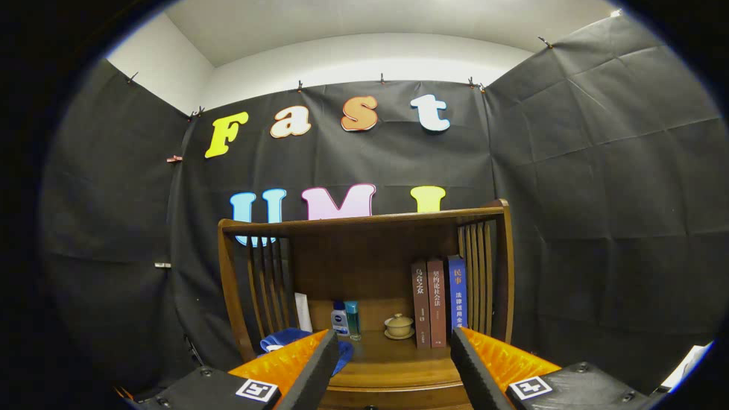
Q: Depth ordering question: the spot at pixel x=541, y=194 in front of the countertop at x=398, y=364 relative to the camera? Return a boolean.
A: false
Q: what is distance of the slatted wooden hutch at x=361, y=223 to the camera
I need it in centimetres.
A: 41.5 cm
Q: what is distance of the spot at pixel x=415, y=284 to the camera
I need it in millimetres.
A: 539 mm
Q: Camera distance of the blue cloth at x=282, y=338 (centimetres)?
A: 47.3 cm
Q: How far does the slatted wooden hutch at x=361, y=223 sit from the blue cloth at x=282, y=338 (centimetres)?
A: 37.6 cm
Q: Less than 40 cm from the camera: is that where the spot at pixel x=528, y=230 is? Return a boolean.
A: false
